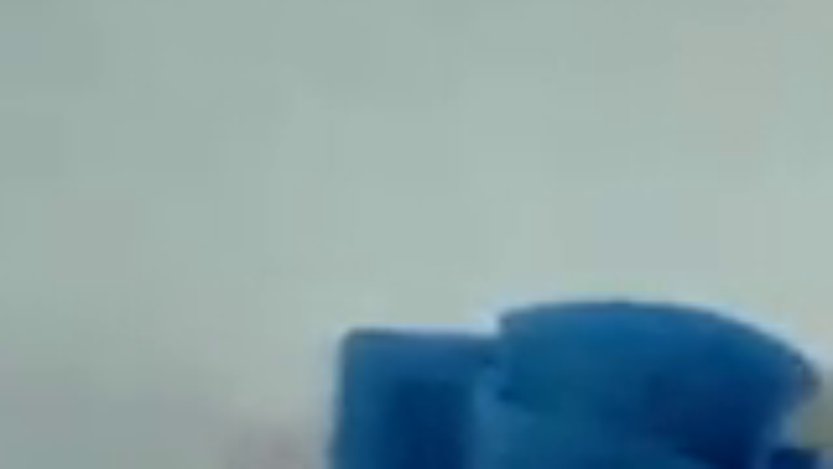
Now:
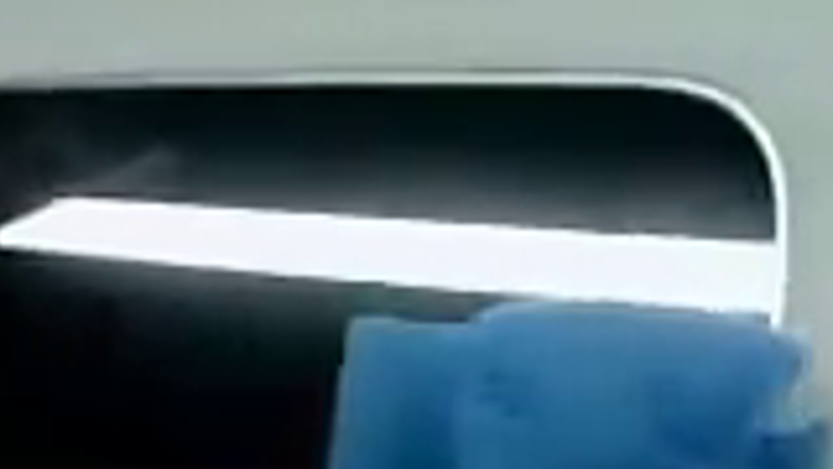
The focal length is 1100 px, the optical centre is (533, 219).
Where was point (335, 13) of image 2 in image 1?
out of view
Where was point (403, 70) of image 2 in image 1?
out of view
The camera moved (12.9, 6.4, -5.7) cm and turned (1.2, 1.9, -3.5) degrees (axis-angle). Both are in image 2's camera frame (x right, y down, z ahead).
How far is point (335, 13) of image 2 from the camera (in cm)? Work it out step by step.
In image 1: out of view, so can't triangulate
Depth ≈ 16.8 cm
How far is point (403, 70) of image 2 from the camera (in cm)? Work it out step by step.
In image 1: out of view, so can't triangulate
Depth ≈ 16.2 cm
